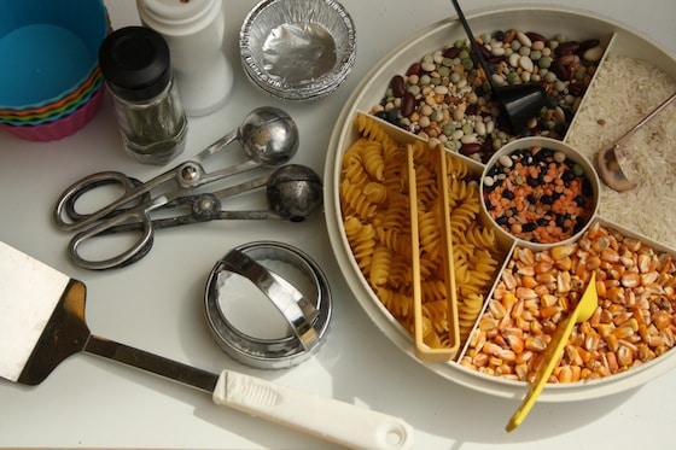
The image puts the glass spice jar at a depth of 894 millimeters.
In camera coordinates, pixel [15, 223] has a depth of 967 millimeters.
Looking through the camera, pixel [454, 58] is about 1002 millimeters away.
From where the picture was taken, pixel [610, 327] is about 904 millimeters away.
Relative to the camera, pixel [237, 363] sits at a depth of 920 millimeters.
